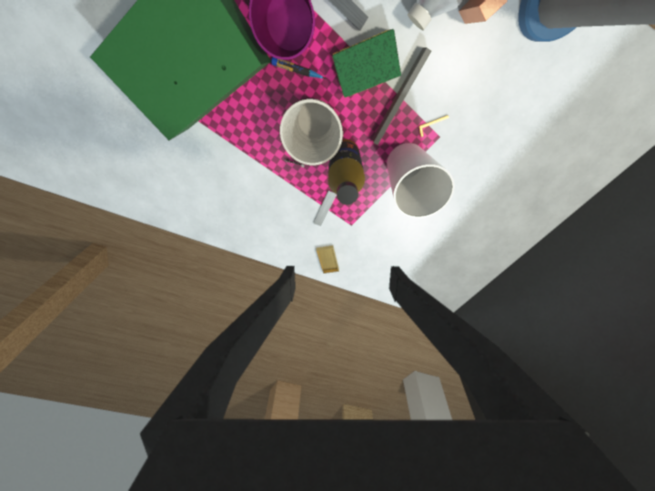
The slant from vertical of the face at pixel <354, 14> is 90 degrees.
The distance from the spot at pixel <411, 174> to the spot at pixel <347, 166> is 0.19 m.
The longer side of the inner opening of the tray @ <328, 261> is 0.07 m.
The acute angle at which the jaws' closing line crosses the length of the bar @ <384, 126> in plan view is 65 degrees.
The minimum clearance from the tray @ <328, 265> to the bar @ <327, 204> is 0.06 m.
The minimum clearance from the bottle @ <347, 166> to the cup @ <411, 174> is 0.04 m.
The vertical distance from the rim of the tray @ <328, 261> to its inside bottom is 0.01 m.
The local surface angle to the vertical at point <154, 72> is 90 degrees.
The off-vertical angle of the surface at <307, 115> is 90 degrees.
